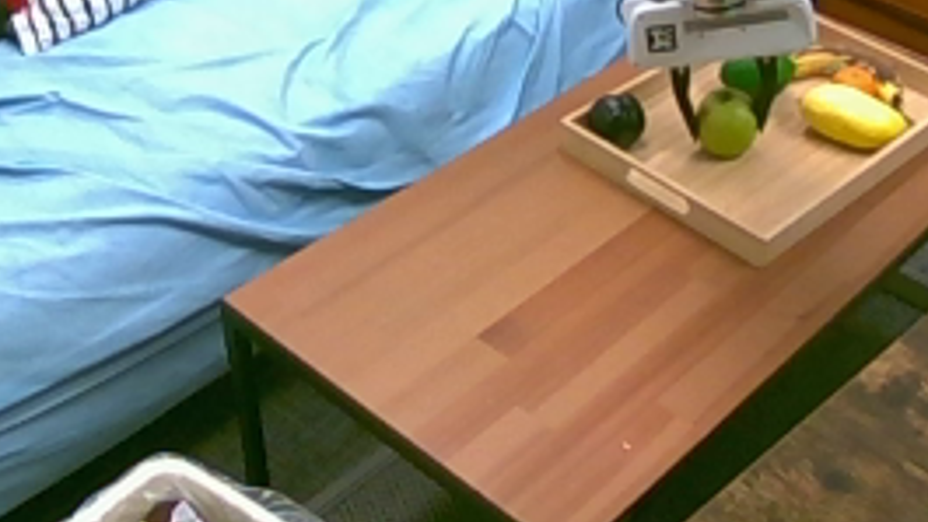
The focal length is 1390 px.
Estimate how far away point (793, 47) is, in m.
1.475
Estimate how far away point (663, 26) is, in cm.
147.1
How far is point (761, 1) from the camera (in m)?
1.439
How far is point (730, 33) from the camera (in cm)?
147.0
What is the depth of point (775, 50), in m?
1.478
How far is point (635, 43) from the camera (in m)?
1.479
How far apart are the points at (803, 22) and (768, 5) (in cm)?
4.6
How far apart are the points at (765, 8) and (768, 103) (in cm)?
11.6
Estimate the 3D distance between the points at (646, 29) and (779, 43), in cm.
14.2
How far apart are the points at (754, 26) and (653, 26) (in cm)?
10.6
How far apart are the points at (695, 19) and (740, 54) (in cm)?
6.4
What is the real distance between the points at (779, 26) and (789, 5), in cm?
2.6
